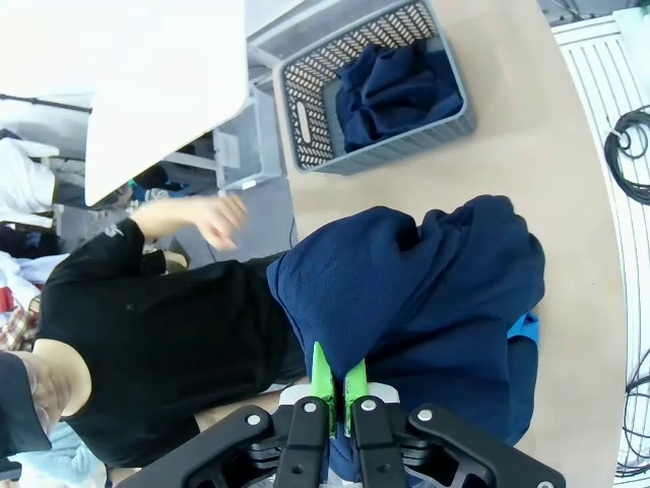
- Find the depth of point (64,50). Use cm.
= 110.6
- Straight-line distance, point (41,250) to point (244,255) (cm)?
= 146.2
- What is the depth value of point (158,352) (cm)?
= 58.0
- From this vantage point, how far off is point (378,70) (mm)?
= 483
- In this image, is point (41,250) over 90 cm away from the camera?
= Yes
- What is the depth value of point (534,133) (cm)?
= 50.6
